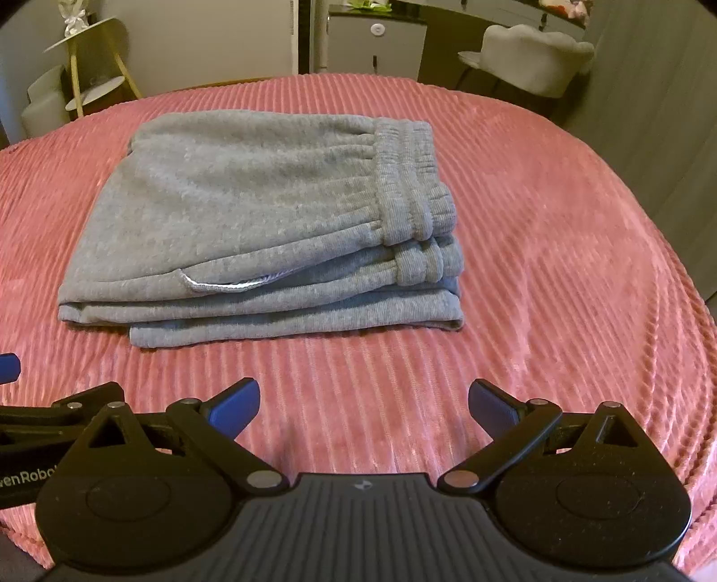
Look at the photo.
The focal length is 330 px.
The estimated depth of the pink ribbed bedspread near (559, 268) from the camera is 12 inches.
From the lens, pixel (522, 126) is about 18 inches away.
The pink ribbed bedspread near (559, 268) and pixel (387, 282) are 8 inches apart.
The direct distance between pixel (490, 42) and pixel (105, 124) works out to 50 inches.
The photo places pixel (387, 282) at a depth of 9 inches.
